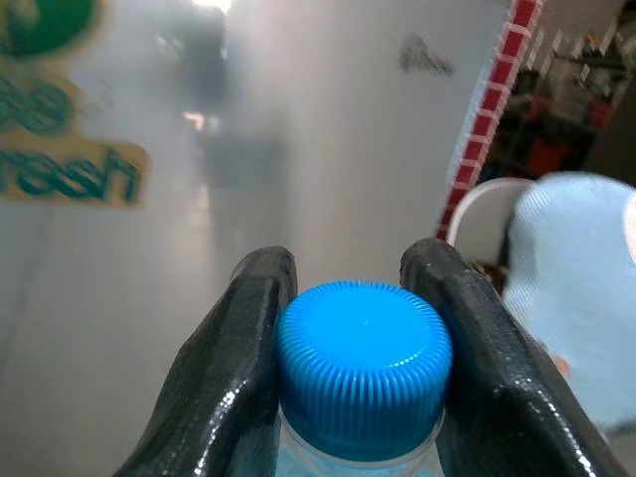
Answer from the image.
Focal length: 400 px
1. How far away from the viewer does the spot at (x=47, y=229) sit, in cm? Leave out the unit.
26.3
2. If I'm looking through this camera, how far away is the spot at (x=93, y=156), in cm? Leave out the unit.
24.9
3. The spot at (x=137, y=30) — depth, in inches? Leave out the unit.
8.9
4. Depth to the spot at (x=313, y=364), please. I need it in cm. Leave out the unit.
6.2
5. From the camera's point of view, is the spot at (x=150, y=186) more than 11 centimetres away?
yes
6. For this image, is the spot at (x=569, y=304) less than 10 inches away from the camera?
no
